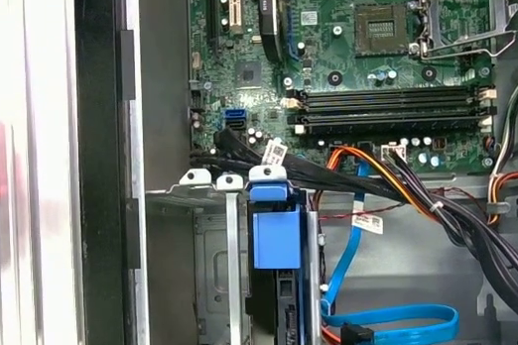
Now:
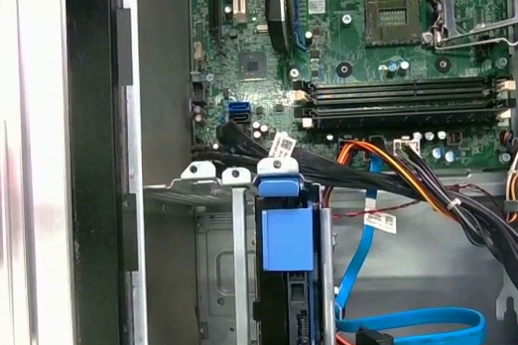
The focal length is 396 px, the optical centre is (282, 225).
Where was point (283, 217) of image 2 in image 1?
[272, 220]
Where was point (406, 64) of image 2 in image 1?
[394, 74]
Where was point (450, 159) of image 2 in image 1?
[435, 163]
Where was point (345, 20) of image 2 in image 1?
[336, 31]
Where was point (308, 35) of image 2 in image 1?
[300, 45]
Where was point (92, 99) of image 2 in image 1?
[99, 113]
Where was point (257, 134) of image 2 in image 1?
[252, 140]
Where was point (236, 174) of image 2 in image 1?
[230, 181]
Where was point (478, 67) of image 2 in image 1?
[462, 76]
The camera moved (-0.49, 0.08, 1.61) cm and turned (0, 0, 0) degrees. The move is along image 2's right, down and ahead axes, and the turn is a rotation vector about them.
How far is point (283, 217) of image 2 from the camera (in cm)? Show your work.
Match in image 1: (272, 220)
Lens distortion: small
With the camera's turn undone = (272, 220) rotated by (0, 0, 0) degrees = (272, 220)
Parallax in x = 272 - 283 = -11 px
Pixels from centre = 272 - 282 = -10 px
Depth = (focal length * move right - pixels from centre * move ahead) / parallax = (396 * (-0.49) - (-10) * 1.61) / (-11) = (-194.04 - (-16.1)) / (-11) = -177.94 / (-11) = 16.2 cm
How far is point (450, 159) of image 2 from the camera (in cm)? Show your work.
Match in image 1: (435, 163)
Lens distortion: small
With the camera's turn undone = (435, 163) rotated by (0, 0, 0) degrees = (435, 163)
Parallax in x = 435 - 450 = -15 px
Pixels from centre = 435 - 282 = 153 px
Depth = (focal length * move right - pixels from centre * move ahead) / parallax = (396 * (-0.49) - 153 * 1.61) / (-15) = (-194.04 - 246.33) / (-15) = -440.37 / (-15) = 29.4 cm
